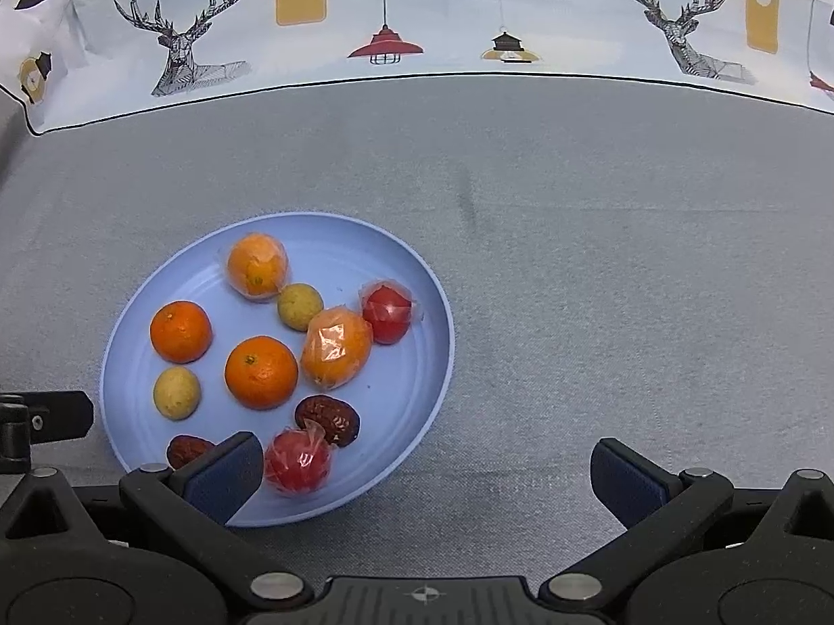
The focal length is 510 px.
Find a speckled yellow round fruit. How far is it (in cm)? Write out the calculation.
Location: (297, 302)
Edge pixels: (283, 322), (311, 287)
Size in pixels = √((311 - 283)² + (322 - 287)²) = 45 px
Actual size ≈ 2.5 cm
Distance = focal length · actual size / size in pixels = 510 · 2.5 / 45 = 28.3 cm
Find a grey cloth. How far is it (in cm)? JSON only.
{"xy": [730, 284], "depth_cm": 30.0}
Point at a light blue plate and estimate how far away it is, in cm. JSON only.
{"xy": [335, 253], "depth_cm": 31.0}
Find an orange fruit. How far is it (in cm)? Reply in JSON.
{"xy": [260, 369], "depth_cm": 23.7}
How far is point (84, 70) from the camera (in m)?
0.503
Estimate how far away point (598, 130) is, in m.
0.405
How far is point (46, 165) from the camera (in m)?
0.414
